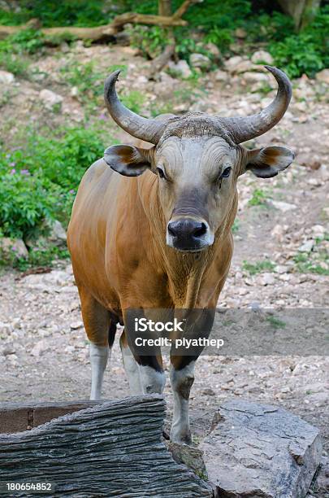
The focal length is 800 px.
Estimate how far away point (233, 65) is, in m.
13.40
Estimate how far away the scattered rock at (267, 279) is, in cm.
892.6
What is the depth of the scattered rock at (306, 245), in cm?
953.9
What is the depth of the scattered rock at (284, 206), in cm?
1047.7
